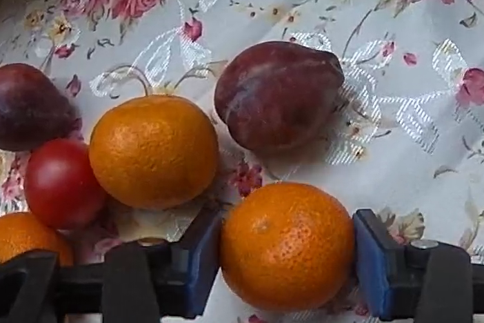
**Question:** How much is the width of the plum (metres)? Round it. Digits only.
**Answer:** 0.04

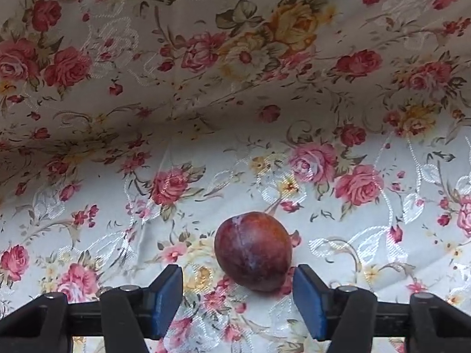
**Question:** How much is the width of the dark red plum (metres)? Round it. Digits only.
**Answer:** 0.04

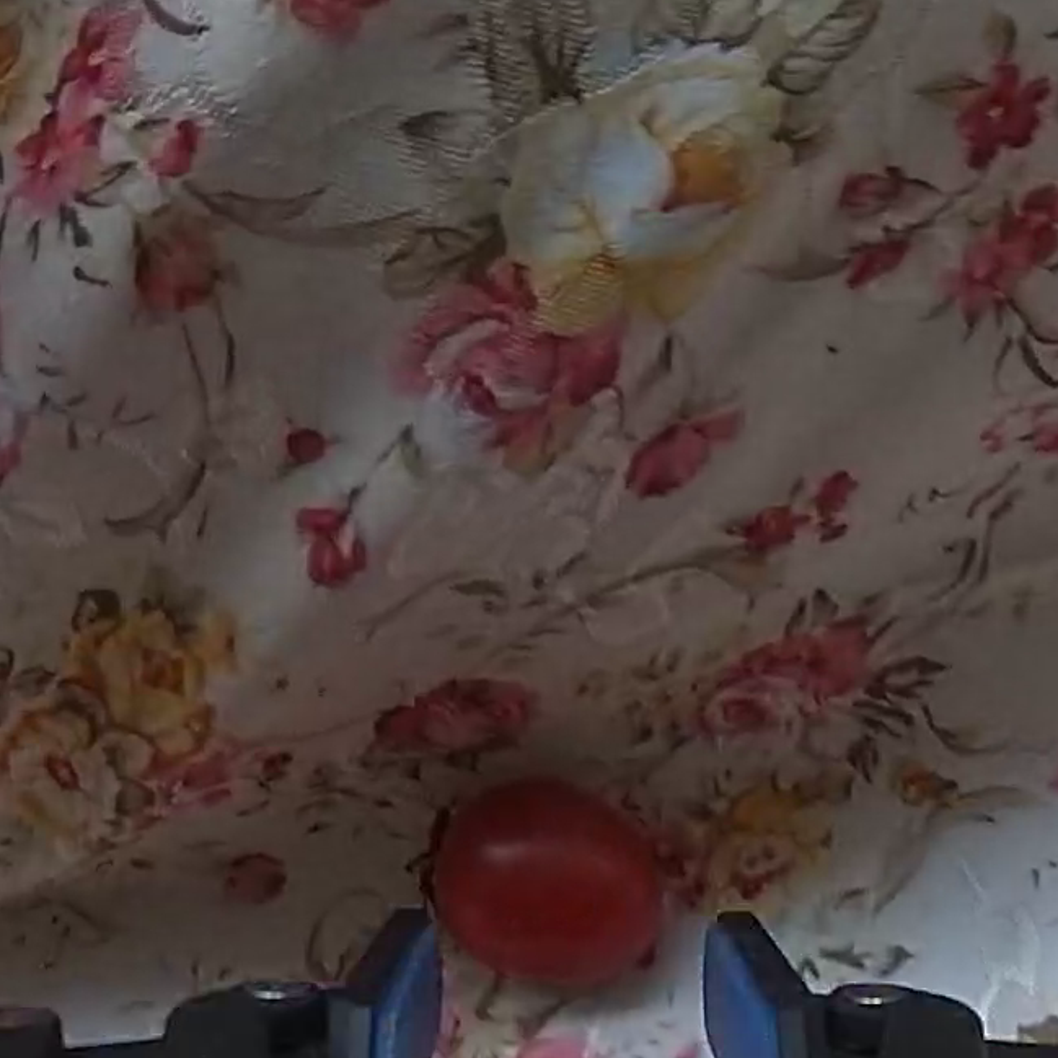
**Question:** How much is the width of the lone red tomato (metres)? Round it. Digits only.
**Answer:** 0.04

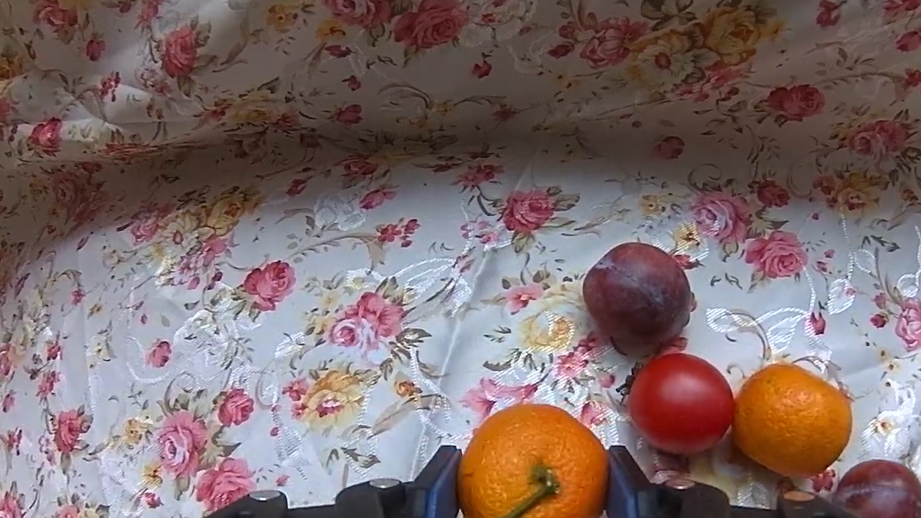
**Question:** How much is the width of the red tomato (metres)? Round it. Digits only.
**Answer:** 0.04

